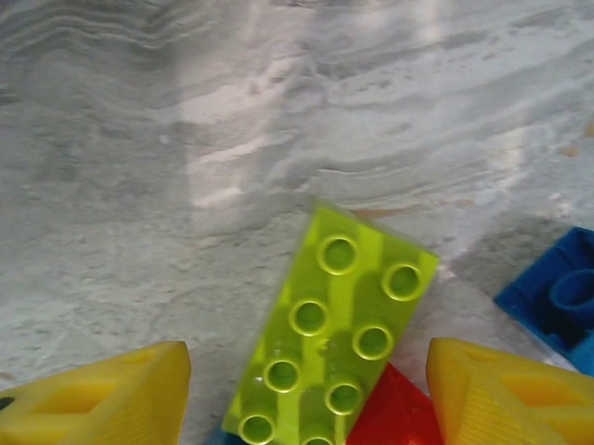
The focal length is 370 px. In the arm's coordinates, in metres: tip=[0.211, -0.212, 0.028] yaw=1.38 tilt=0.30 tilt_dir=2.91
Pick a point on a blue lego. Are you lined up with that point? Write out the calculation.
Blue lego: pixel (549, 298)
Going straight down, the gripper lands at: (306, 359)
Gap right in the image: about 0.066 m
Gap up in the image: about 0.014 m
Image right, in the arm's axes = (cos(yaw), sin(yaw)) = (cos(1.38), sin(1.38)) = (0.190, 0.982)
Image up, in the arm's axes = (-sin(yaw), cos(yaw)) = (-0.982, 0.190)
Move = gap right * image right + gap up * image up = 0.066 * (0.190, 0.982) + 0.014 * (-0.982, 0.190) = (-0.001, 0.067) m
New position = tip + move = (0.211, -0.212) + (-0.001, 0.067) = (0.210, -0.145) m
Length of the move = sqrt((-0.001)^2 + 0.067^2) = 0.067 m
Lined up (within 0.02 m)? 0.067 >= 0.02, so no
